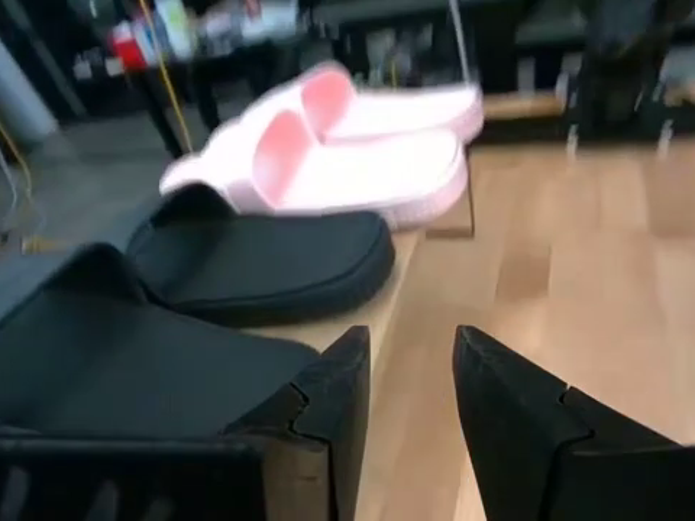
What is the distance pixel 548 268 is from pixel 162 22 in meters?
2.153

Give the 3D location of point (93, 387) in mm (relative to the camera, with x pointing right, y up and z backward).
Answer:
(-109, -55, -206)

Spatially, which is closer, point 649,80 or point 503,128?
point 649,80

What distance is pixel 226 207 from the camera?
0.318 metres

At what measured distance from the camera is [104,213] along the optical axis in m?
2.730

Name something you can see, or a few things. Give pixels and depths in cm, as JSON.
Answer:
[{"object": "black slides", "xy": [259, 268], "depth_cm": 26.5}]

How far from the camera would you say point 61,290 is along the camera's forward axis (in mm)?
233

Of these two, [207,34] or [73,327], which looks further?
[207,34]

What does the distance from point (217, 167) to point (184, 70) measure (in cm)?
204.3

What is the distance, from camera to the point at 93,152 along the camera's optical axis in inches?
145.06

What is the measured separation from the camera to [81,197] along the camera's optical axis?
301.5cm

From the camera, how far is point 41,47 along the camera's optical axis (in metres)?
3.872

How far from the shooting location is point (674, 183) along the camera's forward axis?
0.497 meters

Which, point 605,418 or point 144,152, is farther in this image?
point 144,152

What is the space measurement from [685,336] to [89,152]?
4149mm

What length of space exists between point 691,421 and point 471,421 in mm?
309

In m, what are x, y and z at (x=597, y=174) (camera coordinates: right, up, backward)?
(0.301, 0.104, -0.548)

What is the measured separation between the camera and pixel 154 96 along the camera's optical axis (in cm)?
231.7
